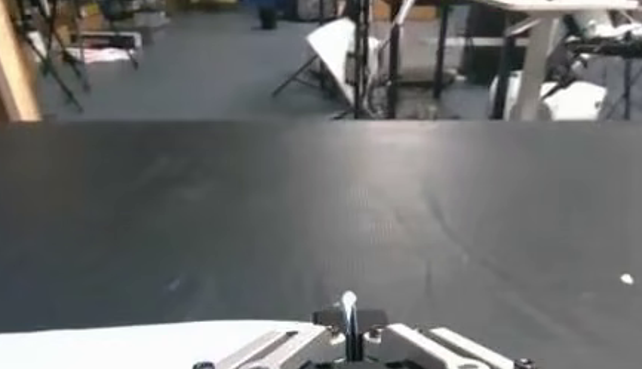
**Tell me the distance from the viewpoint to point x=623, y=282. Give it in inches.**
~10.2 in

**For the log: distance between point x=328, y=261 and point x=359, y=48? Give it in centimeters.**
~194.8 cm

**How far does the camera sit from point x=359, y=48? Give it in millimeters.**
~2117 mm

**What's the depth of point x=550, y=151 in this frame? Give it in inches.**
~16.1 in

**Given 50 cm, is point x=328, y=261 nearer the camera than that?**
yes

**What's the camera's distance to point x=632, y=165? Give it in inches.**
~15.1 in

